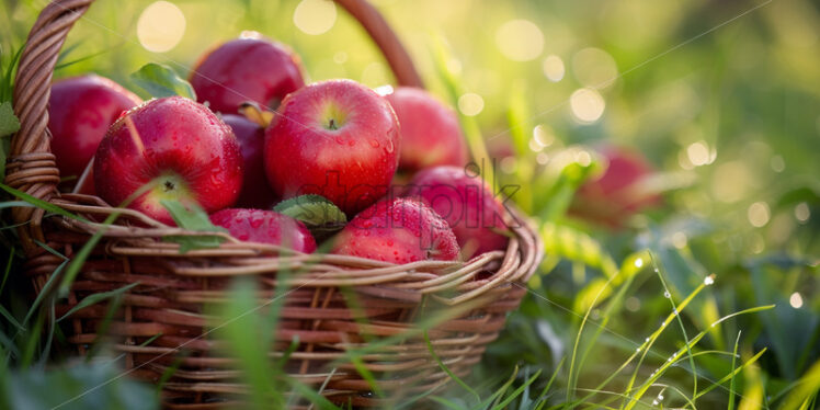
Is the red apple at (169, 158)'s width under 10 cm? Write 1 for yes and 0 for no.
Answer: 1
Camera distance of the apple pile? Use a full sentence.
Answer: The depth of the apple pile is 41.3 cm.
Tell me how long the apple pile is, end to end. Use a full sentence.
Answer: The object referred to as the apple pile is roughly 22.0 cm long.
